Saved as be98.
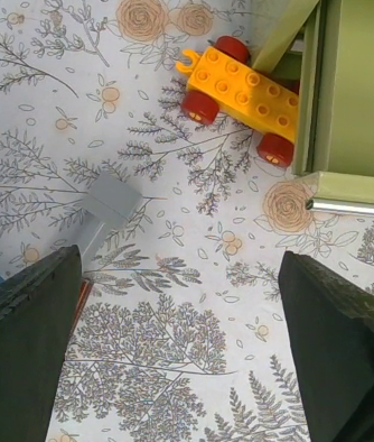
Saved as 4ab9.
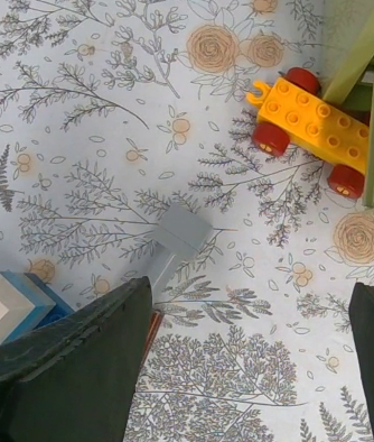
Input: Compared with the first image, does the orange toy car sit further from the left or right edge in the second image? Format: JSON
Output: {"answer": "left"}
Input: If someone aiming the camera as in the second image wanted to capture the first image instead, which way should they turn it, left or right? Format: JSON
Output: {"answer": "right"}
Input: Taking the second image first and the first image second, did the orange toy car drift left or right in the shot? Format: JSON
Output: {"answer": "left"}
